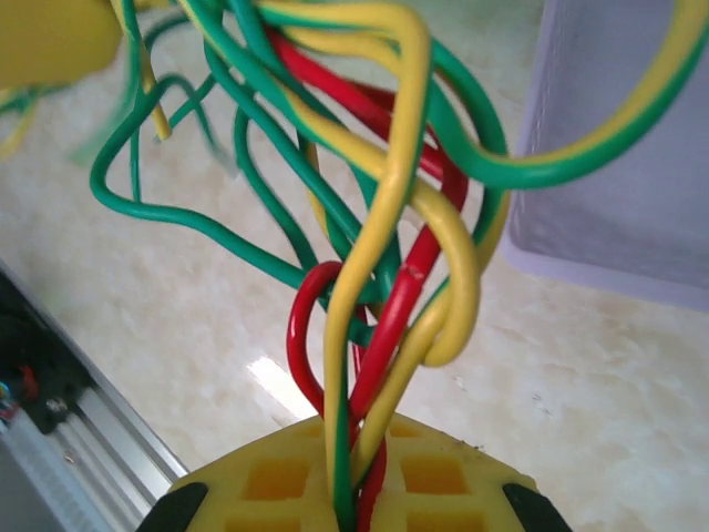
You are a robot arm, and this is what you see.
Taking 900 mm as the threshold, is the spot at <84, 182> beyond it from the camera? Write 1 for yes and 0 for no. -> 0
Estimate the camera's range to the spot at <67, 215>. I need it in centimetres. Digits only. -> 44.1
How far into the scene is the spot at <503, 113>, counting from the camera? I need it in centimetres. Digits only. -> 30.8
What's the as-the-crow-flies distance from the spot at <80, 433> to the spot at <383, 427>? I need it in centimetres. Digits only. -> 44.4
